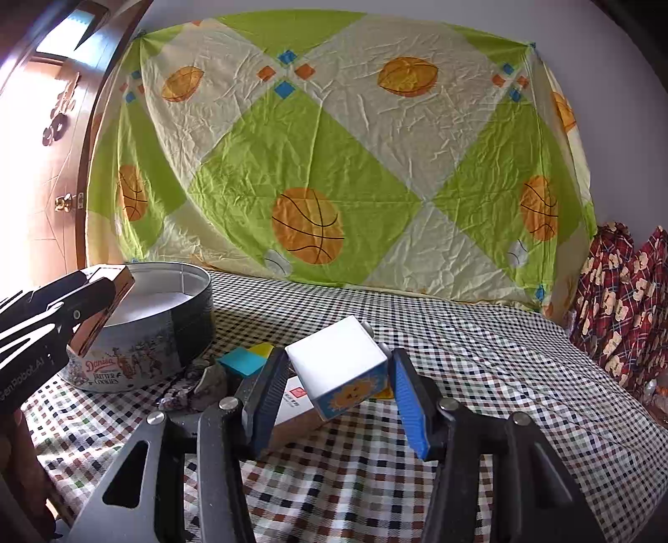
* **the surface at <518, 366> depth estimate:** 0.283 meters
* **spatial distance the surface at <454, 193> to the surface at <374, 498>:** 0.531 meters
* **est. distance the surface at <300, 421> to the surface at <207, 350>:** 0.161 meters
